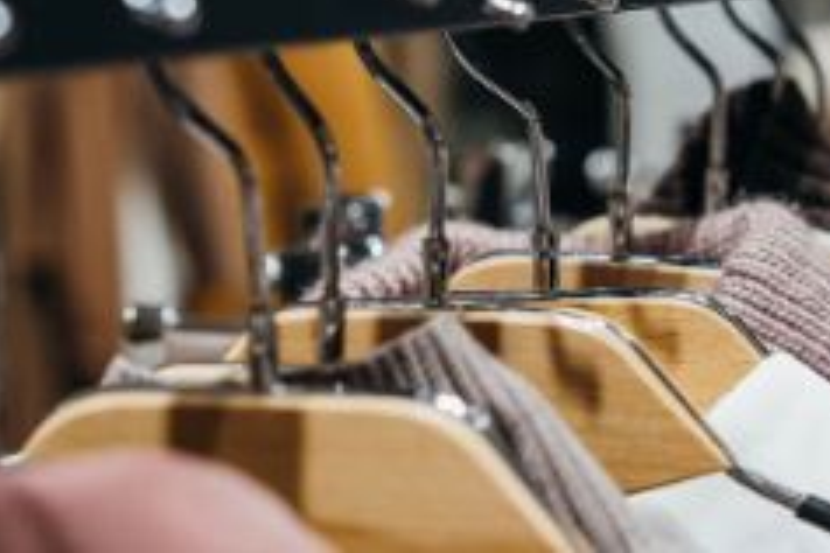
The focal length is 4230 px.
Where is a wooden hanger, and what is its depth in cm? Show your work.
Position in the image: (562, 376)
Edges: (288, 309), (726, 456)
Size in pixels = sqrt((726 - 288)**2 + (456 - 309)**2) = 462 px
Actual size ~ 11.3 cm
Distance = focal length * actual size / size in pixels = 4230 * 11.3 / 462 = 103.5 cm
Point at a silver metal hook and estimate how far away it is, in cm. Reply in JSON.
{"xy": [162, 19], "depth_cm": 86.1}
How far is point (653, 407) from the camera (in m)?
1.030
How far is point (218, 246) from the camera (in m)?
2.119
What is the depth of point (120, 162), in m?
2.072
